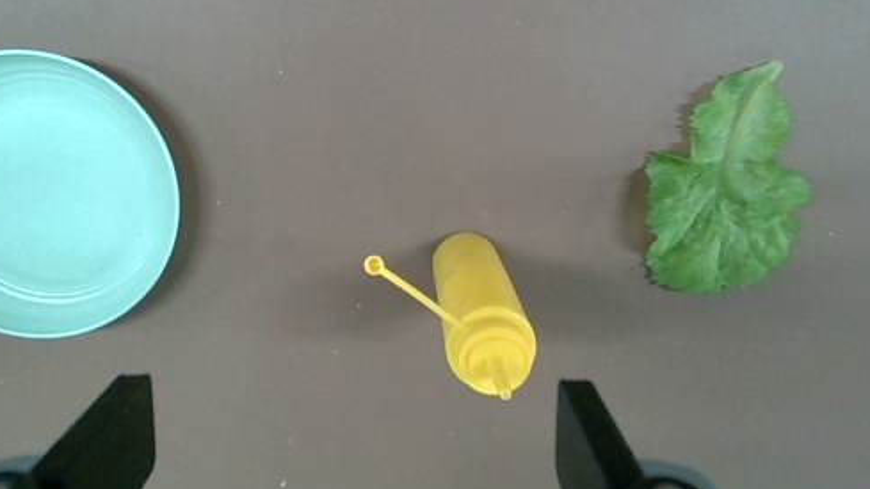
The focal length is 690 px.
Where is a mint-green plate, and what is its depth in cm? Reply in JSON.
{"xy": [32, 196], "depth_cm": 47.7}
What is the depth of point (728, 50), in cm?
47.2
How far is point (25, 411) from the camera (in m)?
0.510
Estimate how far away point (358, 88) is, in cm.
47.3
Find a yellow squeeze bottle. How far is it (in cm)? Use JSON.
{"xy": [491, 338], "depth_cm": 34.9}
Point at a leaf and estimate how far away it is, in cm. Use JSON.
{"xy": [725, 203], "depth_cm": 47.6}
